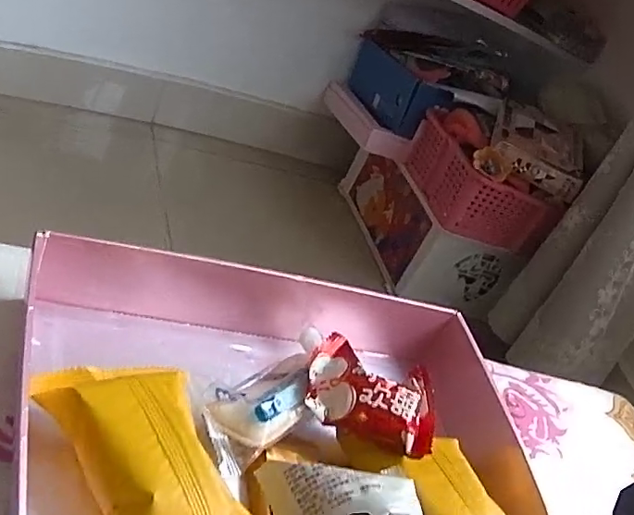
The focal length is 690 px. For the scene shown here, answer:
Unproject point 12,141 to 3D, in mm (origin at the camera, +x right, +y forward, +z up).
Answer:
(-467, 1001, 195)

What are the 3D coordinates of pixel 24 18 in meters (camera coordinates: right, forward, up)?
(-0.464, 1.033, 0.415)

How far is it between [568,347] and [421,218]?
304 millimetres

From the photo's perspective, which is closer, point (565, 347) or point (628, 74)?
point (565, 347)

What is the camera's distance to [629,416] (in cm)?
54.3

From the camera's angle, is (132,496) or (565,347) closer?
(132,496)

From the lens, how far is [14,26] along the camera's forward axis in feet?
3.40

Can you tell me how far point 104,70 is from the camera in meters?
1.13

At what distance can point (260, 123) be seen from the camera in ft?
4.23

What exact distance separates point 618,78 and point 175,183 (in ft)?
2.55

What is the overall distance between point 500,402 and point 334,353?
103 millimetres

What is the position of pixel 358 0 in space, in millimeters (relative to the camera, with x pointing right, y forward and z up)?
(89, 1178, 459)

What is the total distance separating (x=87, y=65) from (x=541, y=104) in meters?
0.77

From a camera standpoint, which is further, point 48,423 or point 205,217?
point 205,217

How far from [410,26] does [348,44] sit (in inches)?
4.80

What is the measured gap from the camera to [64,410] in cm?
26.0

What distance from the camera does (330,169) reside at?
1.38 meters

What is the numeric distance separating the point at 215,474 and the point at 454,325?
0.701ft

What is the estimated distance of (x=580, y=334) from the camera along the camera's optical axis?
3.080 feet

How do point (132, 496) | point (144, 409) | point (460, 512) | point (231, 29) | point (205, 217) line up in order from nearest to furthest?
1. point (132, 496)
2. point (144, 409)
3. point (460, 512)
4. point (205, 217)
5. point (231, 29)

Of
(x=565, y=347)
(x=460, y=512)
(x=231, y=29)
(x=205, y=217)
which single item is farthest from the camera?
(x=231, y=29)

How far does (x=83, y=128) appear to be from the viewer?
111.4 centimetres

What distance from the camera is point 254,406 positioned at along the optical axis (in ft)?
0.98
